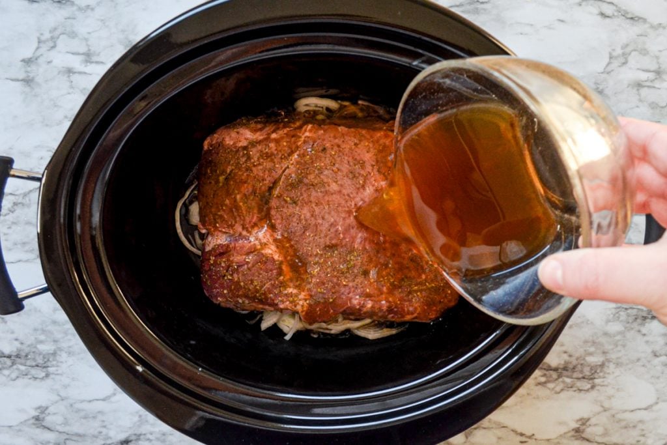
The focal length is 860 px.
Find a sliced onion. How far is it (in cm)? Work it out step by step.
Position in the image: (316, 105)
Endpoints: (294, 104), (339, 105)
Size in the image = √((339 − 294)² + (105 − 104)²) = 45 px
Actual size ≈ 2.9 cm
Depth = focal length × actual size / size in the image = 860 × 2.9 / 45 = 55.4 cm
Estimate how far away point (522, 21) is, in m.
0.565
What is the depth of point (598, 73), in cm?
57.1
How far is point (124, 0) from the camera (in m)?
0.566
